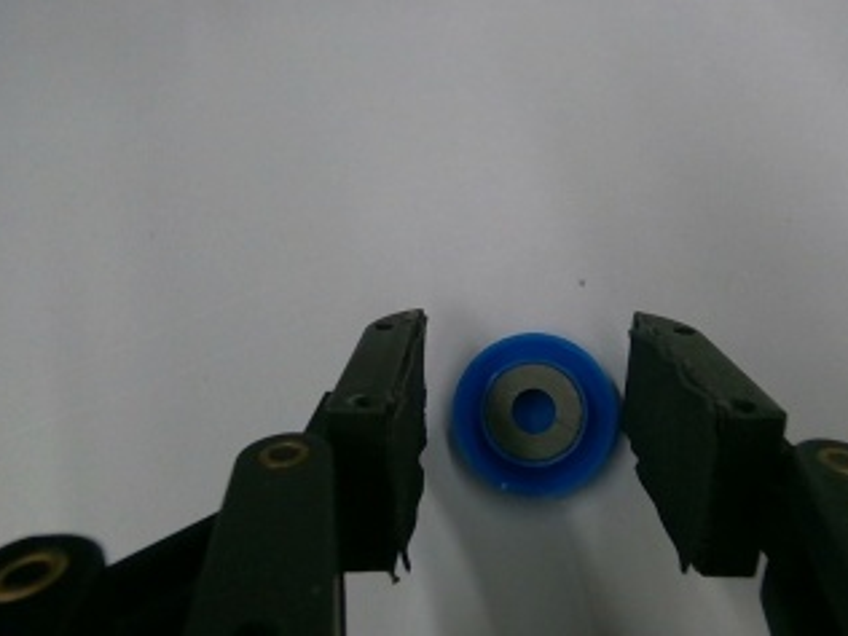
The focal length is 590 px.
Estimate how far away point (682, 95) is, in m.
0.13
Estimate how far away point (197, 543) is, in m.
0.06
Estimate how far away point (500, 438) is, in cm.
10.7
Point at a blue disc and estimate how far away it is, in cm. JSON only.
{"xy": [535, 430], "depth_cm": 10.8}
